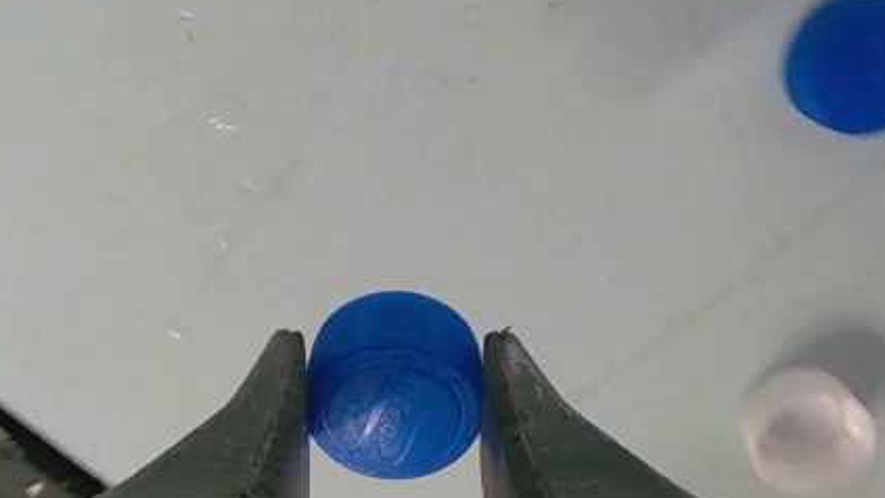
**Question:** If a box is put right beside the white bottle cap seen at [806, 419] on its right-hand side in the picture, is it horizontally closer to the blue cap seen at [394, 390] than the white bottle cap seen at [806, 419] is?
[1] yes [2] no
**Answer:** [2]

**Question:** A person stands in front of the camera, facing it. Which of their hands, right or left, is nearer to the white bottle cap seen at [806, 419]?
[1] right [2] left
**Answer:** [2]

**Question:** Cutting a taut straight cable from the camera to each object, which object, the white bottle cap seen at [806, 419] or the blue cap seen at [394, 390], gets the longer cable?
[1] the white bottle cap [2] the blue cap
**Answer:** [1]

